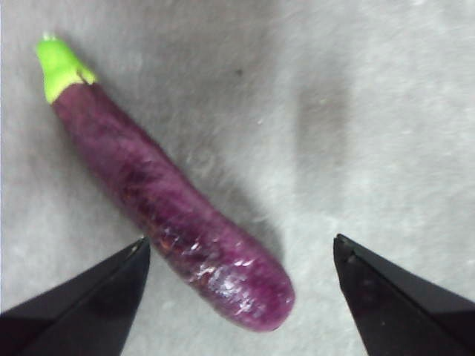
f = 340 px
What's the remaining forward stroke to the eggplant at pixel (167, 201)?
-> 21 mm
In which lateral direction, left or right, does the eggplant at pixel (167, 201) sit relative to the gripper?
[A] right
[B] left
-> [B]
